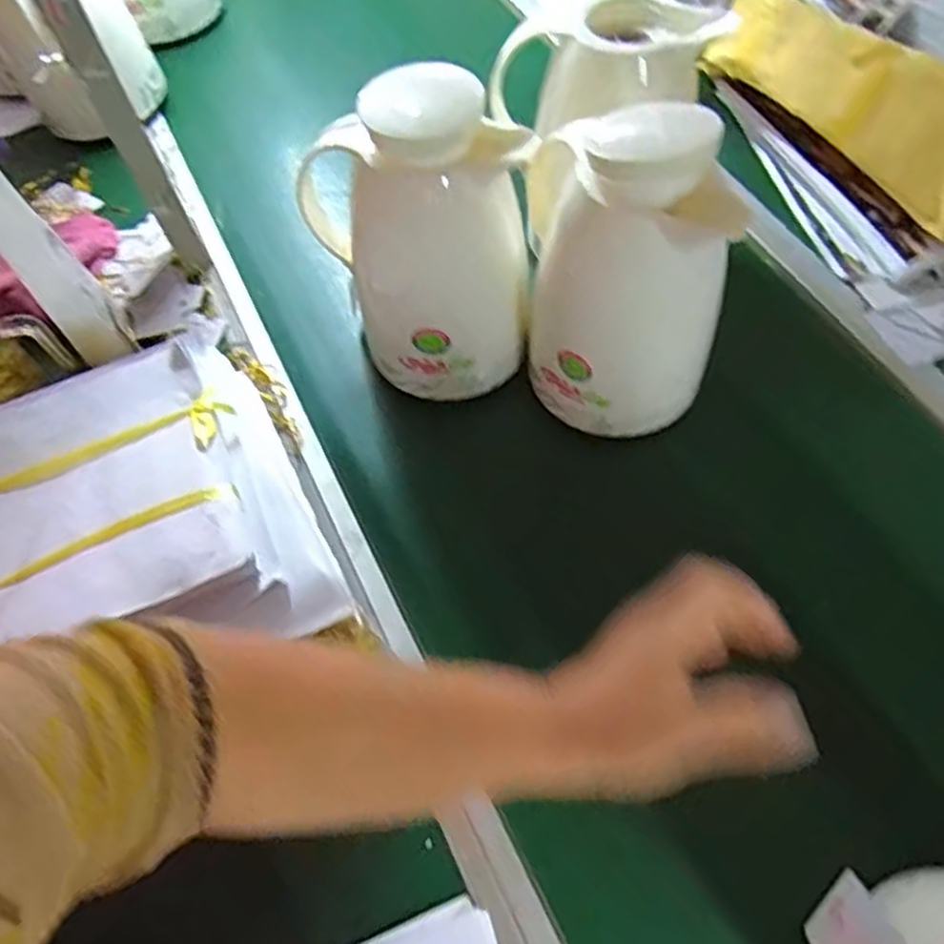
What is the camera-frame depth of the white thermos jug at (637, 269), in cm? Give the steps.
Edges: (634, 104), (632, 438)
Physical size parallel to the image plane ≈ 26.7 cm
Size in pixels = √((634 − 632)² + (438 − 104)²) = 334 px
Focal length ≈ 730 px
Distance from the camera = focal length × physical size / size in pixels = 730 × 26.7 / 334 = 58.4 cm
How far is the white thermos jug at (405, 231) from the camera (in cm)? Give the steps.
Edges: (417, 62), (417, 398)
Physical size parallel to the image plane ≈ 27.9 cm
Size in pixels = 398 − 62 = 336 px
Distance from the camera = focal length × physical size / size in pixels = 730 × 27.9 / 336 = 60.6 cm
